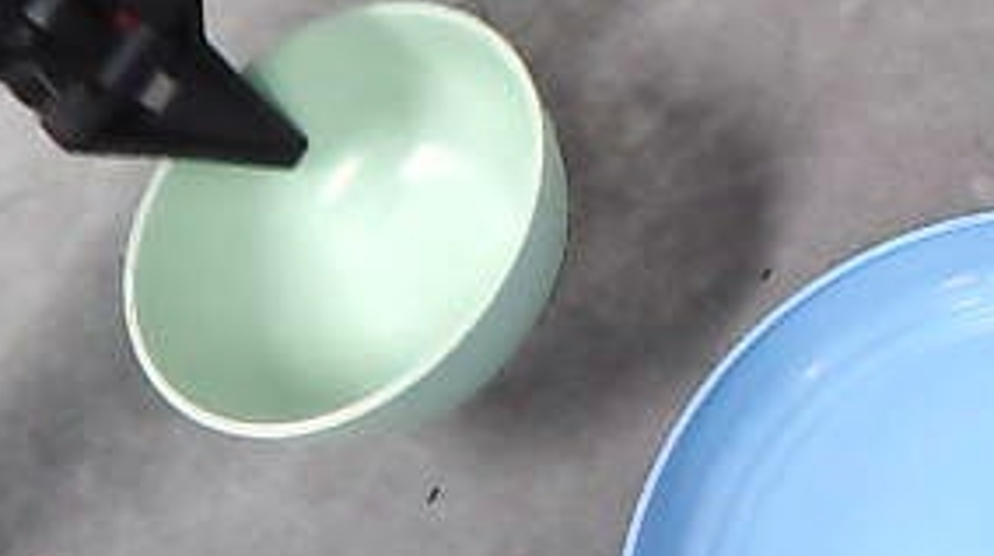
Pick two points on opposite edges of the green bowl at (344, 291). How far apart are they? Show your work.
Physical size ≈ 13.3 cm
Edges: (195, 419), (518, 60)
Apparent size = √((518 − 195)² + (419 − 60)²) = 483 px
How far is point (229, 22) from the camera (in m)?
0.641
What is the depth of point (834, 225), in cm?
45.7
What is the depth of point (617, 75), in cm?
52.6
